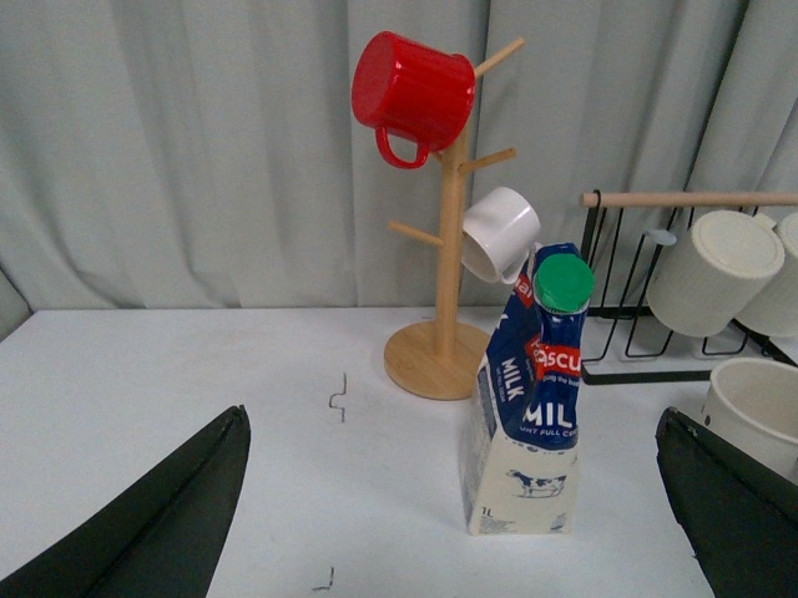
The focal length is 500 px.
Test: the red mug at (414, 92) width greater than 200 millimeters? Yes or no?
no
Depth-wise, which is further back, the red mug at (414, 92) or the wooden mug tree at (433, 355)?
the wooden mug tree
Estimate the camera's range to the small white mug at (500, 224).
446 millimeters
